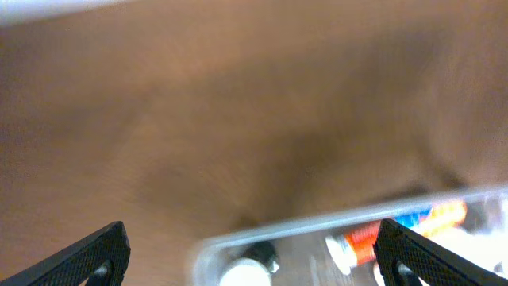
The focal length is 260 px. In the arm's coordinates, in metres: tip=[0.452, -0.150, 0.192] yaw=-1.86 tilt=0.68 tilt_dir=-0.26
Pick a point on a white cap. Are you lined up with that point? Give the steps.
White cap: at (246, 273)
Spot straight below the gripper: (258, 212)
Error right in the picture ~ -0.007 m
Error up in the picture ~ -0.037 m
Picture right, in the arm's axes = (cos(yaw), sin(yaw)) = (cos(-1.86), sin(-1.86)) = (-0.285, -0.958)
Picture up, in the arm's axes = (-sin(yaw), cos(yaw)) = (0.958, -0.285)
Move = error right * picture right + error up * picture up = -0.007 * (-0.285, -0.958) + (-0.037) * (0.958, -0.285) = (-0.033, 0.017) m
Goal = tip + move = (0.452, -0.150) + (-0.033, 0.017) = (0.419, -0.133) m
Length of the move = sqrt((-0.033)**2 + 0.017**2) = 0.037 m
Lined up (within 0.02 m)? 0.037 >= 0.02, so no
